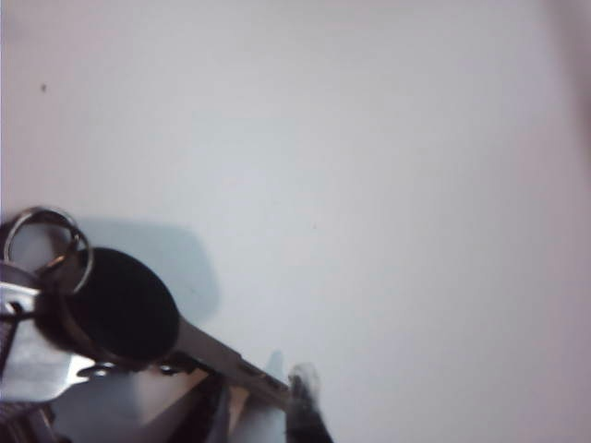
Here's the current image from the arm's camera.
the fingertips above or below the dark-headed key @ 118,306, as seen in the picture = below
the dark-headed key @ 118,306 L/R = left
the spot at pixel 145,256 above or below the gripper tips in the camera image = above
